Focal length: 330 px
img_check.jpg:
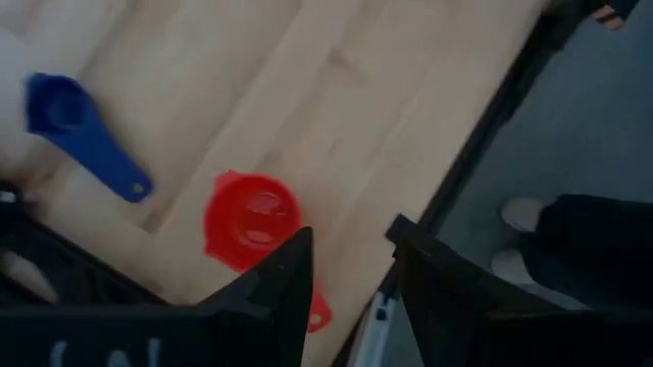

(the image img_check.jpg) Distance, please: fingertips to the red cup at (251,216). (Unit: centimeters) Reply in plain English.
It measures 20.2 centimeters.

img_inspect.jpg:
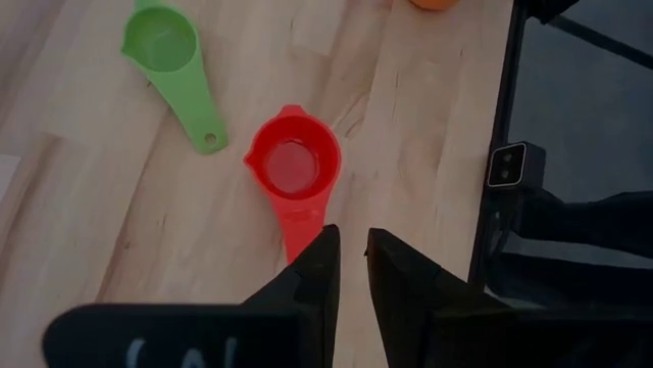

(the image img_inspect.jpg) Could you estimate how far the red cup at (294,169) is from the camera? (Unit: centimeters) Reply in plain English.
Somewhere near 31.5 centimeters.

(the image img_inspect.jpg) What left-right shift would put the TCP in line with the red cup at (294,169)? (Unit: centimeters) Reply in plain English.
4.3 centimeters to the left, more or less.

